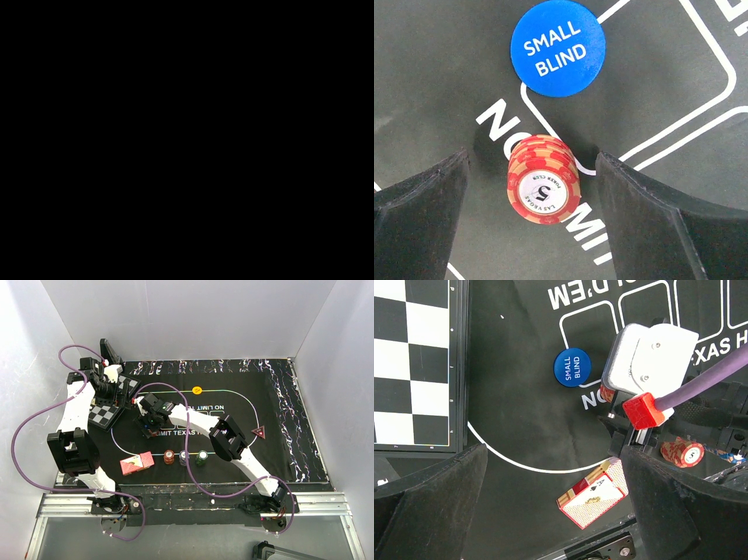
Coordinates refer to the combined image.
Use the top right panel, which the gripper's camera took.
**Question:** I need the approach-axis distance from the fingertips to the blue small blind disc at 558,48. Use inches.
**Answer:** ~1.4 inches

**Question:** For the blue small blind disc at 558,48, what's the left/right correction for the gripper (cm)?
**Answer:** right 1.4 centimetres

